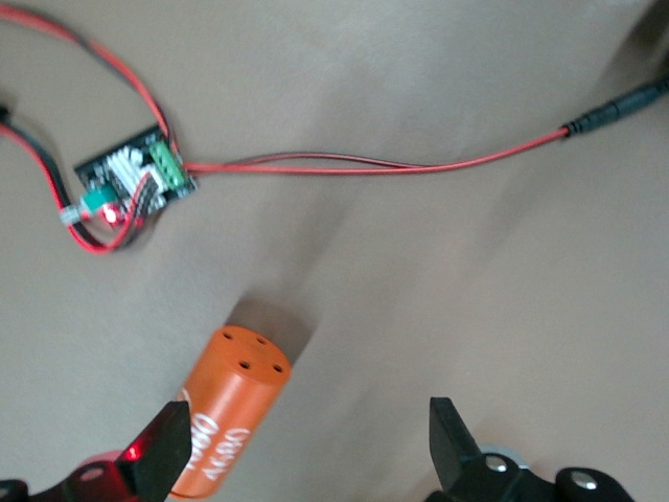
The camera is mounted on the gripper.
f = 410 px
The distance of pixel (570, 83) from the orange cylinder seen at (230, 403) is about twenty-three centimetres.
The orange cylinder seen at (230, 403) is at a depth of nineteen centimetres.
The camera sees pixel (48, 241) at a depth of twenty-one centimetres.
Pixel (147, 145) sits nineteen centimetres from the camera.
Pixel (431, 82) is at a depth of twenty centimetres.
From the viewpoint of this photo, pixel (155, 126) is nineteen centimetres away.
